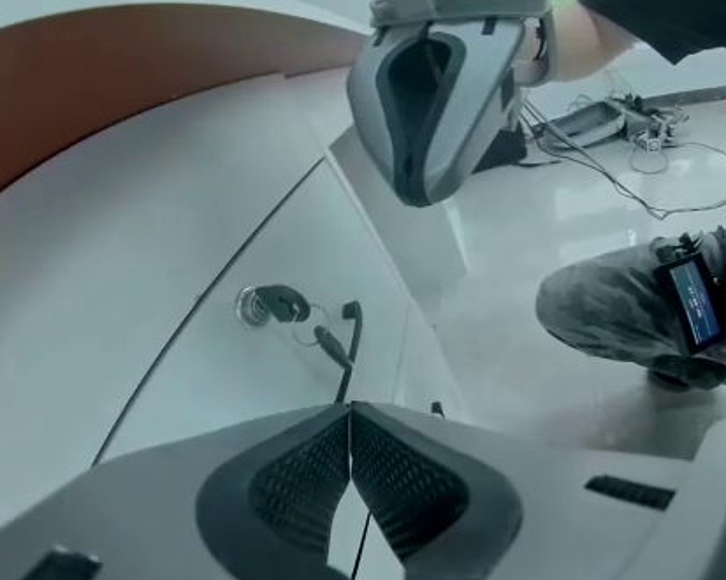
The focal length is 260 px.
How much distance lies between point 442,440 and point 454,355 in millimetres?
724

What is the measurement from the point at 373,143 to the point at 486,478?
12.3 cm

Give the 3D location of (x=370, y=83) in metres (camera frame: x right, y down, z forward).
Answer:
(0.004, -0.101, 0.109)

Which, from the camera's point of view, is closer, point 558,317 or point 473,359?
point 558,317

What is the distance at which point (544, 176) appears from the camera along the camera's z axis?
1.058 m

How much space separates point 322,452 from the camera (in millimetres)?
90

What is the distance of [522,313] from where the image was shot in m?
0.717

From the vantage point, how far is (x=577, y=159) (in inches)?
39.44

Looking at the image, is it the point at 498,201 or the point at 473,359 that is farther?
the point at 498,201

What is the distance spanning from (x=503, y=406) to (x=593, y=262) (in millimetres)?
419

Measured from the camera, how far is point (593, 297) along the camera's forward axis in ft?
0.976

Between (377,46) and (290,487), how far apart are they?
202mm

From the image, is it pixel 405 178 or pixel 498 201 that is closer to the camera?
pixel 405 178

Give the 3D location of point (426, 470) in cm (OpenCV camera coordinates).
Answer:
(1.9, 5.4, 7.1)

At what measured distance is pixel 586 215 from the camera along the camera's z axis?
0.800 m

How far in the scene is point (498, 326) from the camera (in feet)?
2.410

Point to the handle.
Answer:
(357, 329)

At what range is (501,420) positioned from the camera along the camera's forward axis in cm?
56.5
